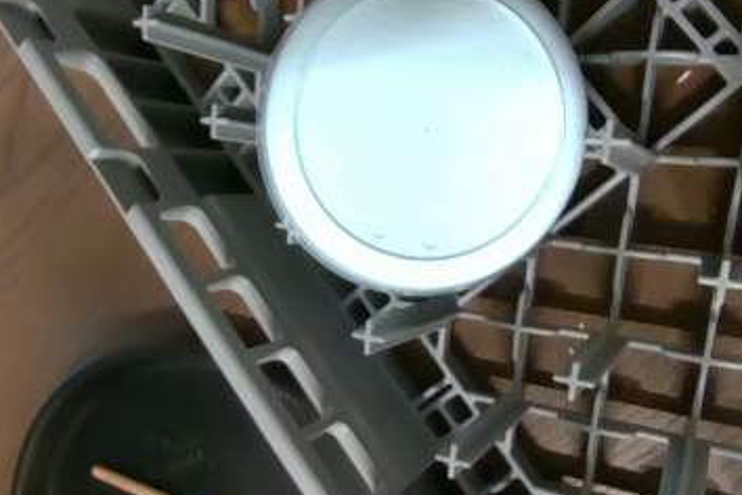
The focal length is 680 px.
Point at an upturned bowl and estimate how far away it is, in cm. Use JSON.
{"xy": [422, 110], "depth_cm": 20.0}
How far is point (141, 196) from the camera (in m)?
0.291
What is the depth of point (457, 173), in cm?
20.4
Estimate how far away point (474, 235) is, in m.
0.209
